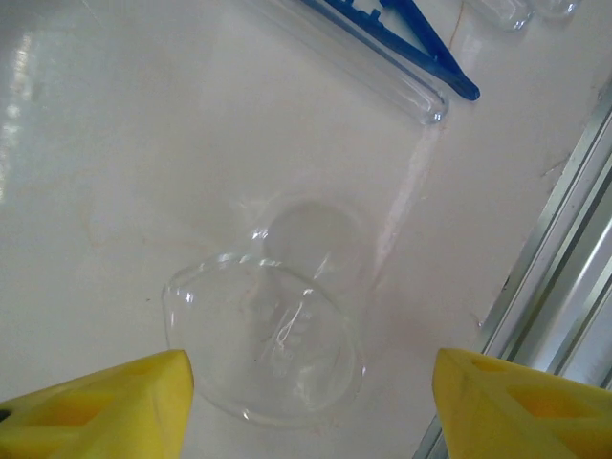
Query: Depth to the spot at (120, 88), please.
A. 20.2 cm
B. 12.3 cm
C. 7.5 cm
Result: B. 12.3 cm
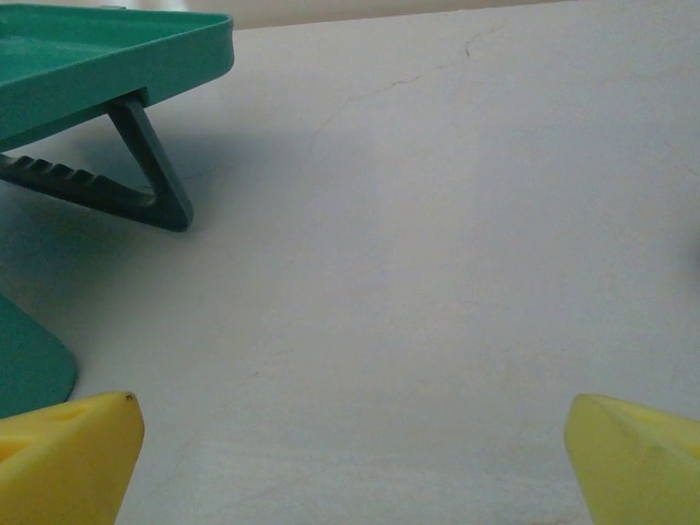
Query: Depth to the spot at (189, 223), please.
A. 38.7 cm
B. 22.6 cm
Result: B. 22.6 cm
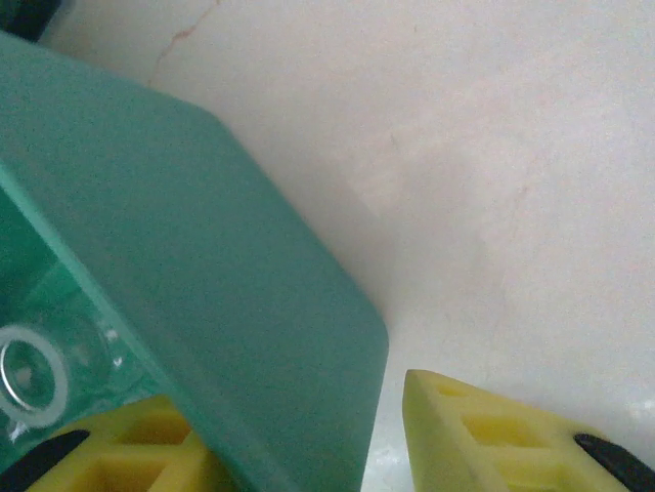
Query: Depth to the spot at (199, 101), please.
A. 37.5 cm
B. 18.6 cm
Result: B. 18.6 cm
